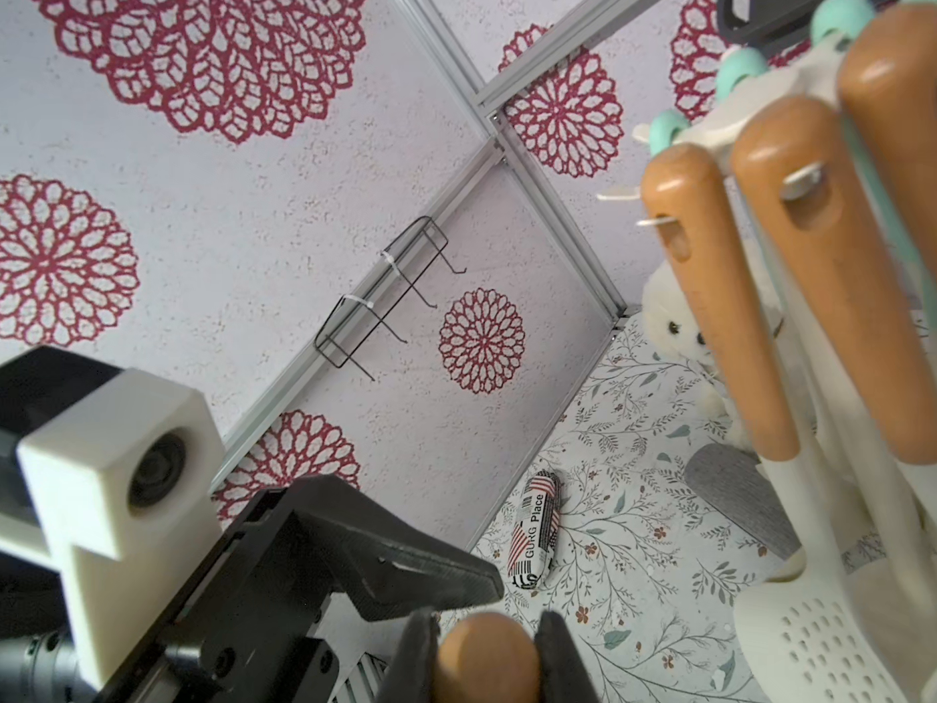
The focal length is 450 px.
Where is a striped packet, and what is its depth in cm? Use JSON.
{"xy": [536, 530], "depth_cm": 60.0}
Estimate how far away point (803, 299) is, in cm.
13.9
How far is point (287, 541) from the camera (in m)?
0.16
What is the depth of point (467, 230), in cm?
73.7
